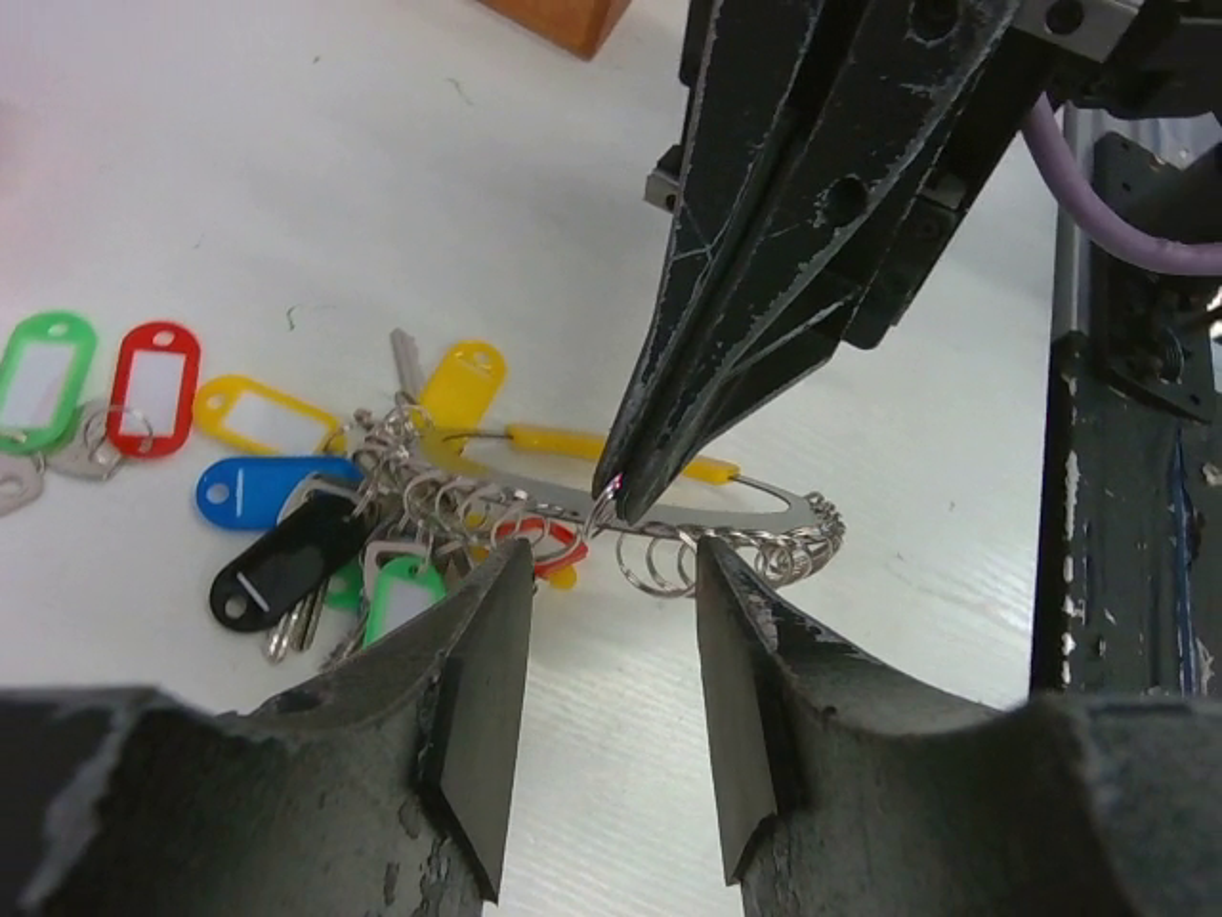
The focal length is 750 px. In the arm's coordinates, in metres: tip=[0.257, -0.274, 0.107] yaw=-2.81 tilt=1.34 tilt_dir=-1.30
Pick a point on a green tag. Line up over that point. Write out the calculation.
Green tag: at (48, 354)
Going straight down, the gripper lands at: (533, 651)
Offset right in the picture: about -0.153 m
Offset up in the picture: about 0.080 m
Picture right, in the arm's axes = (cos(yaw), sin(yaw)) = (cos(-2.81), sin(-2.81)) = (-0.946, -0.326)
Picture up, in the arm's axes = (-sin(yaw), cos(yaw)) = (0.326, -0.946)
Move = offset right * picture right + offset up * picture up = -0.153 * (-0.946, -0.326) + 0.080 * (0.326, -0.946) = (0.171, -0.026) m
Goal = tip + move = (0.257, -0.274) + (0.171, -0.026) = (0.428, -0.300) m
Distance to move = sqrt(0.171^2 + (-0.026)^2) = 0.173 m
Lined up already (within 0.02 m)? 0.173 >= 0.02, so no
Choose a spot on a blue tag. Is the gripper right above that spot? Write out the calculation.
Blue tag: at (243, 491)
Going straight down, the gripper lands at: (533, 651)
Offset right in the picture: about -0.091 m
Offset up in the picture: about 0.041 m
Picture right, in the arm's axes = (cos(yaw), sin(yaw)) = (cos(-2.81), sin(-2.81)) = (-0.946, -0.326)
Picture up, in the arm's axes = (-sin(yaw), cos(yaw)) = (0.326, -0.946)
Move = offset right * picture right + offset up * picture up = -0.091 * (-0.946, -0.326) + 0.041 * (0.326, -0.946) = (0.099, -0.009) m
Goal = tip + move = (0.257, -0.274) + (0.099, -0.009) = (0.356, -0.283) m
Distance to move = sqrt(0.099^2 + (-0.009)^2) = 0.099 m
Lined up (within 0.02 m)? 0.099 >= 0.02, so no
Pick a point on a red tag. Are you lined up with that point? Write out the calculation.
Red tag: at (159, 354)
Going straight down, the gripper lands at: (533, 651)
Offset right in the picture: about -0.125 m
Offset up in the picture: about 0.086 m
Picture right, in the arm's axes = (cos(yaw), sin(yaw)) = (cos(-2.81), sin(-2.81)) = (-0.946, -0.326)
Picture up, in the arm's axes = (-sin(yaw), cos(yaw)) = (0.326, -0.946)
Move = offset right * picture right + offset up * picture up = -0.125 * (-0.946, -0.326) + 0.086 * (0.326, -0.946) = (0.146, -0.041) m
Goal = tip + move = (0.257, -0.274) + (0.146, -0.041) = (0.403, -0.315) m
Distance to move = sqrt(0.146^2 + (-0.041)^2) = 0.152 m
Lined up (within 0.02 m)? 0.152 >= 0.02, so no
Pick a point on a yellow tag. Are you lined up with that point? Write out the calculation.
Yellow tag: at (249, 415)
Going straight down, the gripper lands at: (533, 651)
Offset right in the picture: about -0.096 m
Offset up in the picture: about 0.069 m
Picture right, in the arm's axes = (cos(yaw), sin(yaw)) = (cos(-2.81), sin(-2.81)) = (-0.946, -0.326)
Picture up, in the arm's axes = (-sin(yaw), cos(yaw)) = (0.326, -0.946)
Move = offset right * picture right + offset up * picture up = -0.096 * (-0.946, -0.326) + 0.069 * (0.326, -0.946) = (0.113, -0.034) m
Goal = tip + move = (0.257, -0.274) + (0.113, -0.034) = (0.370, -0.308) m
Distance to move = sqrt(0.113^2 + (-0.034)^2) = 0.118 m
Lined up (within 0.02 m)? 0.118 >= 0.02, so no
